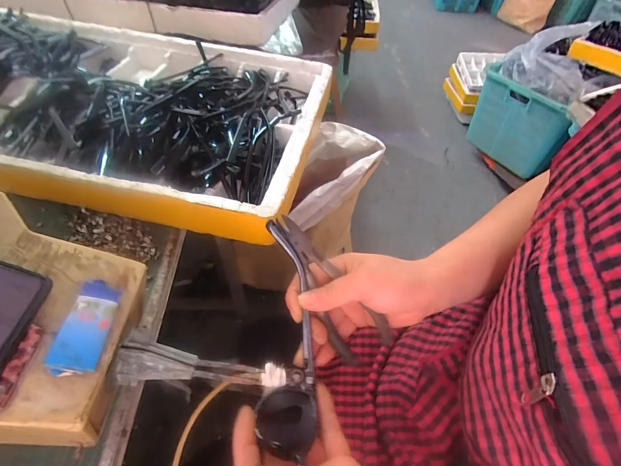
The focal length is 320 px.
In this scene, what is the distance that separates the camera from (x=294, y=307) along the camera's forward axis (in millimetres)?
275

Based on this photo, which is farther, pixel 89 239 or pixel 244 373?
pixel 89 239

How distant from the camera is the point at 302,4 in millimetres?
1227

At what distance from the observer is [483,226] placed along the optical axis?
1.061 feet

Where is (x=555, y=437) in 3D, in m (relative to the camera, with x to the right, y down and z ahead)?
(0.131, 0.109, 0.172)

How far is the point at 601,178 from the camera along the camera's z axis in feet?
0.685

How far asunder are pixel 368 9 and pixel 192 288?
1711 mm

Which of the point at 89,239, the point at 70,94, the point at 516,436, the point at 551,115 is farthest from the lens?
the point at 551,115

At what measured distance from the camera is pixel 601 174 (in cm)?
20.9

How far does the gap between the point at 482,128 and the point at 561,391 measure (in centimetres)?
160.0

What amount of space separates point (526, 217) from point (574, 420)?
0.201 m

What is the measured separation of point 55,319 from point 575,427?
28.0 cm

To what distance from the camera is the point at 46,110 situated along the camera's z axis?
41.8 cm

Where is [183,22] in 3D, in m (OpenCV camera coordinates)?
(-0.287, -0.474, 0.727)

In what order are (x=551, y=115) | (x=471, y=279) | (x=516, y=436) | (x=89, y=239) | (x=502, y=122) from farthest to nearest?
(x=502, y=122) → (x=551, y=115) → (x=89, y=239) → (x=471, y=279) → (x=516, y=436)

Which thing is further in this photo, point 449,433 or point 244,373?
point 449,433

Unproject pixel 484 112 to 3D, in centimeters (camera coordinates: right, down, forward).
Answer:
(78.1, -54.0, 145.2)

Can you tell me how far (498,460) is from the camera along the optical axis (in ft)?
0.725

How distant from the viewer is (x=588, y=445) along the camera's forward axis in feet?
0.505

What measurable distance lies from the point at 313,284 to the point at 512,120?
1486 millimetres

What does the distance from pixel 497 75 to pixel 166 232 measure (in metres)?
1.573

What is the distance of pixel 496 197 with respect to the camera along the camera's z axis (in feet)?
5.544

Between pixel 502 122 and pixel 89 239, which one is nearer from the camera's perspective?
pixel 89 239
